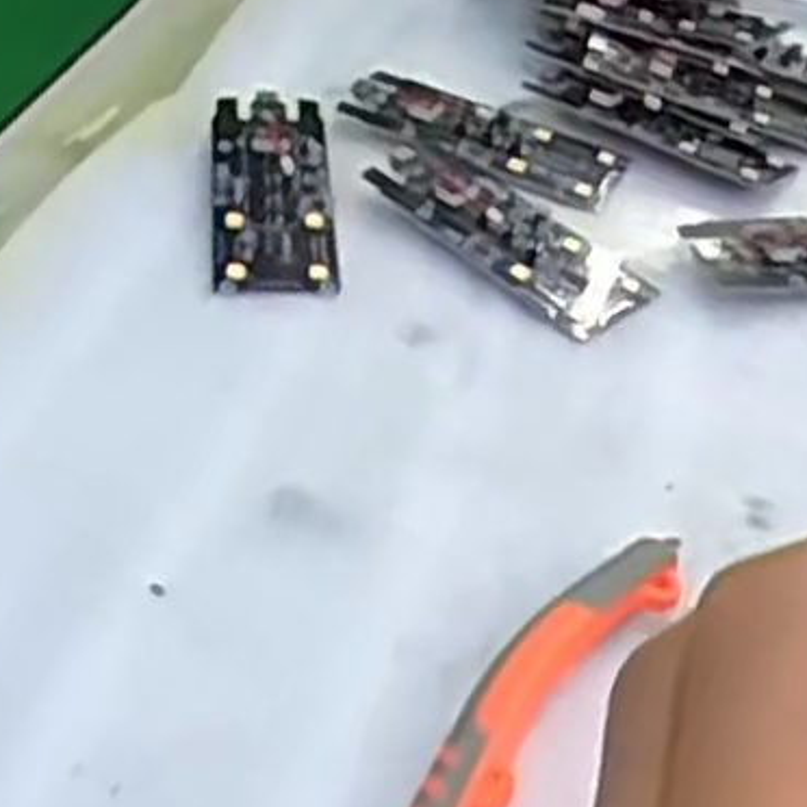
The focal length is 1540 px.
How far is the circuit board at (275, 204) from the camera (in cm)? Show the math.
Endpoints: (271, 90), (275, 293)
Actual size ≈ 6.6 cm
Size in pixels = √((275 - 271)² + (293 - 90)²) = 203 px
Distance = focal length × actual size / size in pixels = 1540 × 6.6 / 203 = 50.1 cm
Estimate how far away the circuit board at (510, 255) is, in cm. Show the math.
Endpoints: (387, 156), (625, 318)
Actual size ≈ 9.2 cm
Size in pixels = √((625 - 387)² + (318 - 156)²) = 288 px
Distance = focal length × actual size / size in pixels = 1540 × 9.2 / 288 = 49.2 cm
